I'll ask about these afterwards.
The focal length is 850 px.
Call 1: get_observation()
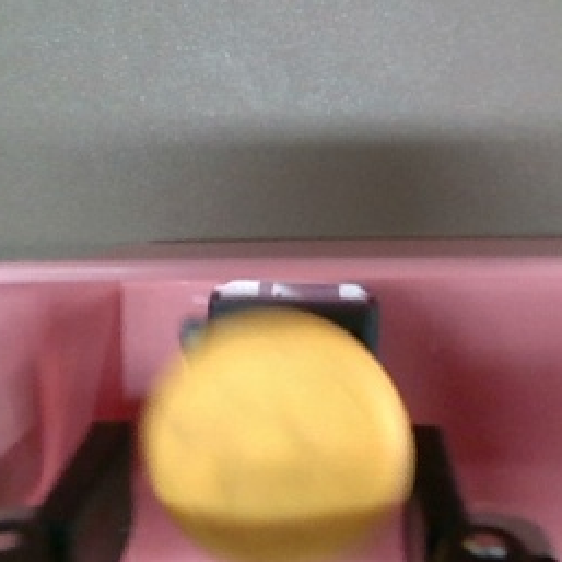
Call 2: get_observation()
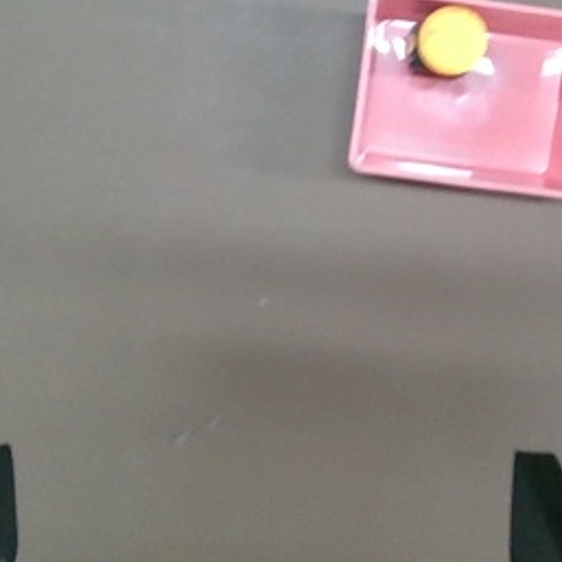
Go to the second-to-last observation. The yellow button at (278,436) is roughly 41 mm across.
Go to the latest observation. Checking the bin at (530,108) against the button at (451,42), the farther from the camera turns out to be the bin.
